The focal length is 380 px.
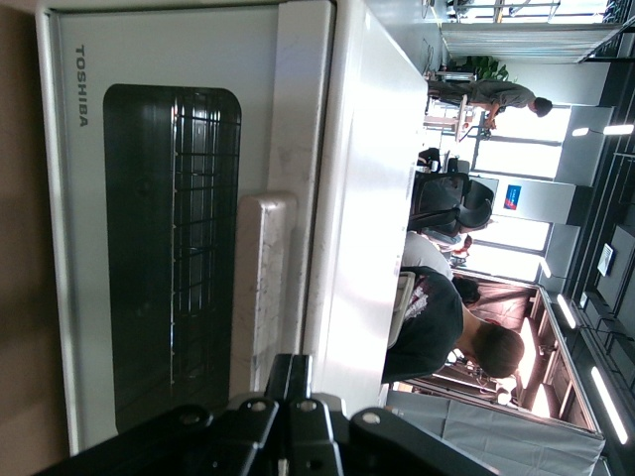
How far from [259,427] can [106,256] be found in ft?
0.635

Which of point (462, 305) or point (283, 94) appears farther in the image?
point (462, 305)

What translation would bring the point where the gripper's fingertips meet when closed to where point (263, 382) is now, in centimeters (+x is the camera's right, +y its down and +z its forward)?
(-1.6, 1.0, 1.4)

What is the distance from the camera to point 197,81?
178mm

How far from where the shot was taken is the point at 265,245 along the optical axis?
0.152 metres

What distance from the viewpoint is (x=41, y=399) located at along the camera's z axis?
0.900 ft

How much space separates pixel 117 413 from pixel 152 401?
0.027 m

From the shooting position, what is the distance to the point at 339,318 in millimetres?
204

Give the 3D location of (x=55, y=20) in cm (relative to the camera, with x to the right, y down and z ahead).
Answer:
(-14.5, -11.9, 20.7)

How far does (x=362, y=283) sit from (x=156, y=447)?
6.34 inches

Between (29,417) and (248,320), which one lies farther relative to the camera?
(29,417)

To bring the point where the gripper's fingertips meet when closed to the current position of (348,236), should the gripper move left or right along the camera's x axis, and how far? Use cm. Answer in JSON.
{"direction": "right", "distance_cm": 2.3}

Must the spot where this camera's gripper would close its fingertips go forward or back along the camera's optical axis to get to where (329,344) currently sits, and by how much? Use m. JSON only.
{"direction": "forward", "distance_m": 0.040}

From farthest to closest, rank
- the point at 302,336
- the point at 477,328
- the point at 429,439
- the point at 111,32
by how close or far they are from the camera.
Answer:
the point at 477,328, the point at 111,32, the point at 302,336, the point at 429,439

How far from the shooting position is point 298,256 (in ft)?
0.541

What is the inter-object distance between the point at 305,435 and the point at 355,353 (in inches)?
6.85

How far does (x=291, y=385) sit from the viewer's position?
0.400 feet

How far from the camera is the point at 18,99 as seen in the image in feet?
0.748

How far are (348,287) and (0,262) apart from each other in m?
0.216

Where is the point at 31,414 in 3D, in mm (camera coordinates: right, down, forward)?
(-207, 125, 270)

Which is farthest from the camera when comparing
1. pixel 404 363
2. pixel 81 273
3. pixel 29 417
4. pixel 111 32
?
pixel 404 363

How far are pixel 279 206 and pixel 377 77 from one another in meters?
0.085

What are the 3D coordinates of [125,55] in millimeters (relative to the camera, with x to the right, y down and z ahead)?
(-102, -95, 196)

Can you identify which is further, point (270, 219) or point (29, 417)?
point (29, 417)

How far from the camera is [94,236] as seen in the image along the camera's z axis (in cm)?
23.8

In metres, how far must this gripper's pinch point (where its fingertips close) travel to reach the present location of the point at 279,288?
0.035

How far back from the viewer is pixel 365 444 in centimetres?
9.7
